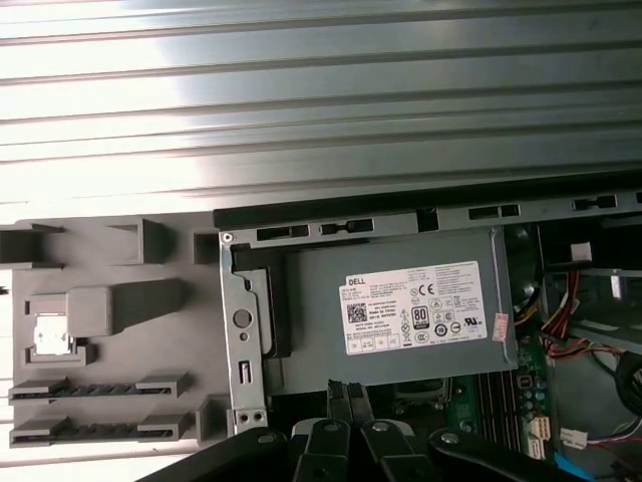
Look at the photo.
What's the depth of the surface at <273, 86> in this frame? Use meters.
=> about 0.382 meters
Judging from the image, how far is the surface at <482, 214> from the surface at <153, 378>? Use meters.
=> about 0.307 meters
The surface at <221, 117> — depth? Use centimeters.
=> about 38.1 centimeters
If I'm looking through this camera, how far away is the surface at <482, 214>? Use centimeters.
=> about 21.0 centimeters
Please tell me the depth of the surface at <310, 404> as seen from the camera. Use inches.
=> about 13.8 inches
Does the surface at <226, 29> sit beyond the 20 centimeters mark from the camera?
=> yes
